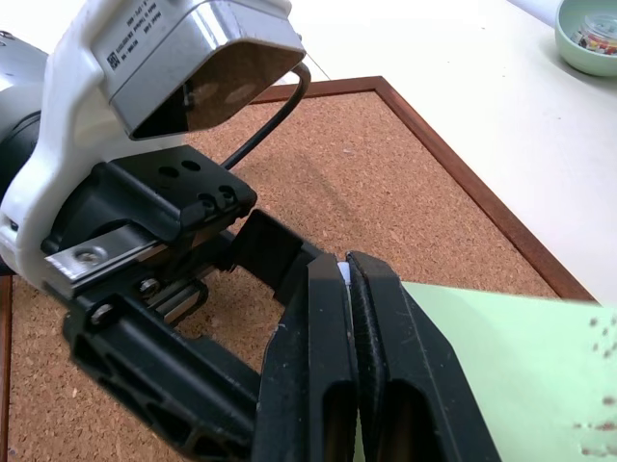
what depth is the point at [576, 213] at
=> 10.8in.
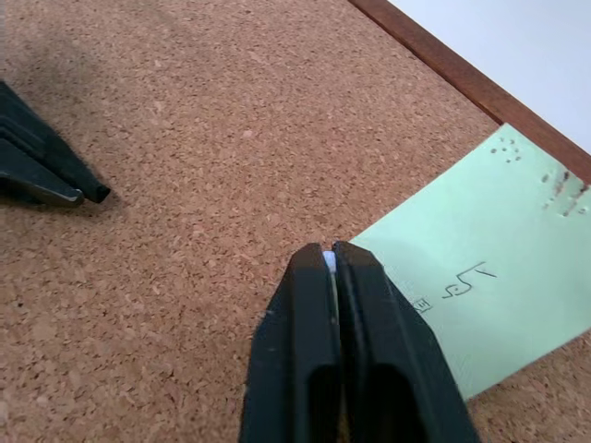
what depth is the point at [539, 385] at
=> 3.9in.
